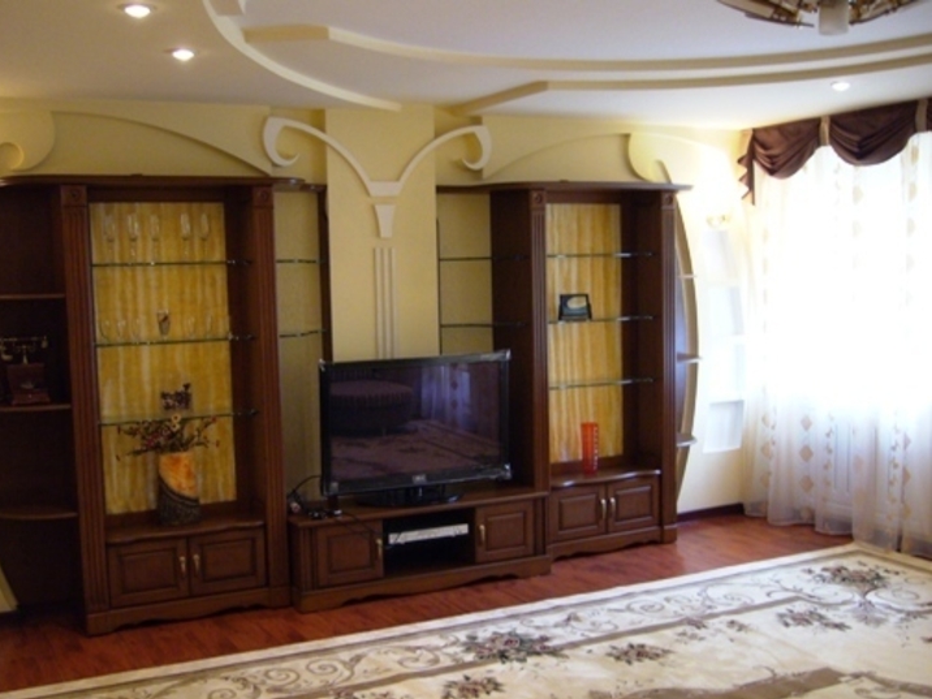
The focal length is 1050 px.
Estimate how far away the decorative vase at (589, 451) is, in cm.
602.9
